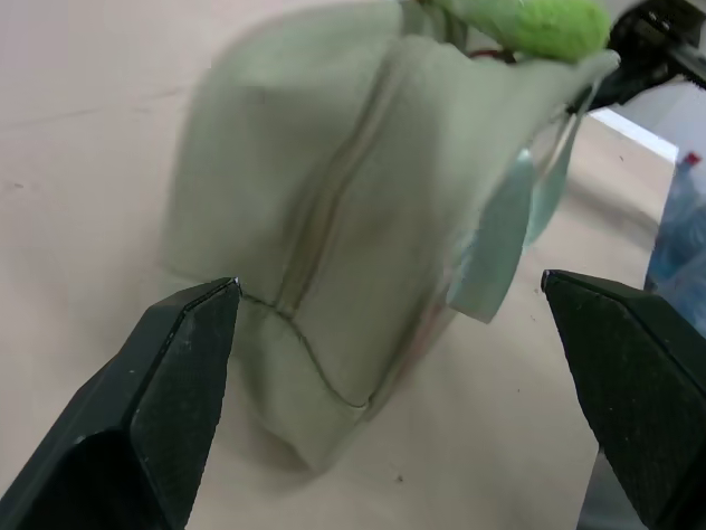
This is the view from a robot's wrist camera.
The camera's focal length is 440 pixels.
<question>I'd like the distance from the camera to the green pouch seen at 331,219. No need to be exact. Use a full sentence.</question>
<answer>The distance between the lens and the green pouch seen at 331,219 is 4 inches.</answer>
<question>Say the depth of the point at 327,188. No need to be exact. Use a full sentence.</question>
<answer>The z-distance from the camera to the point at 327,188 is 4 inches.</answer>
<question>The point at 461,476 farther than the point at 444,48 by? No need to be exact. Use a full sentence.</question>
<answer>Subtracting the depth of the point at 444,48 from that of the point at 461,476 gives 3 inches.</answer>
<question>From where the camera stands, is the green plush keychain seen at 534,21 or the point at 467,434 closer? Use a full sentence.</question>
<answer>The green plush keychain seen at 534,21 and the point at 467,434 differ in depth, and the closer of them is the green plush keychain seen at 534,21.</answer>
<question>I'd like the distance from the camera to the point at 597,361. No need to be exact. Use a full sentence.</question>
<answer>The point at 597,361 has a depth from the camera of 3 inches.</answer>
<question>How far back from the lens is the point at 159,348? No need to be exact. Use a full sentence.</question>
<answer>From the look of it, the point at 159,348 is 3 inches from the camera.</answer>
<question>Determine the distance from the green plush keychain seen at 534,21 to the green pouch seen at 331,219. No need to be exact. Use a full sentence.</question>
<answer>The 3D distance between the green plush keychain seen at 534,21 and the green pouch seen at 331,219 comes to 4 inches.</answer>
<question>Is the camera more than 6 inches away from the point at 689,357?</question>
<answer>no</answer>
